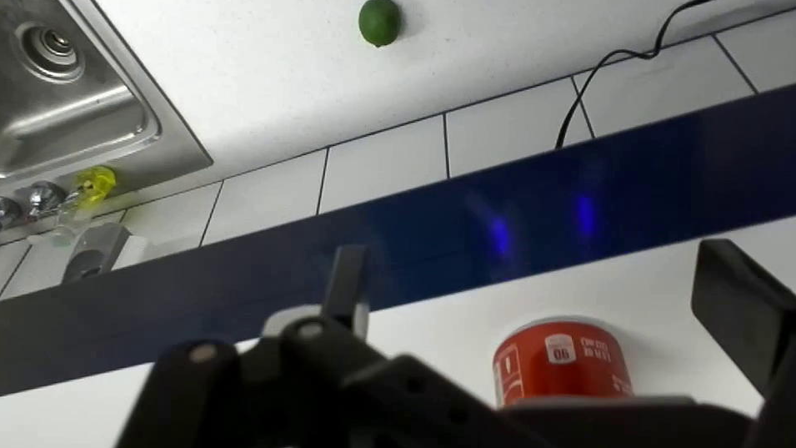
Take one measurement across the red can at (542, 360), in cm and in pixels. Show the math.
Actual size: about 5.4 cm
Endpoints: (494, 365), (621, 354)
Apparent size = sqrt((621 - 494)^2 + (365 - 354)^2) = 127 px
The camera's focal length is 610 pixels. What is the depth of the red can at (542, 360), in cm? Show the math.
Distance = focal length * actual size / apparent size = 610 * 5.4 / 127 = 25.9 cm
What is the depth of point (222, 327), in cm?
28.7
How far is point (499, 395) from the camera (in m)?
0.255
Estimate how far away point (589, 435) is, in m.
0.088
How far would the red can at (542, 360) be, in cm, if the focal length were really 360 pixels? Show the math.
Distance = focal length * actual size / apparent size = 360 * 5.4 / 127 = 15.3 cm
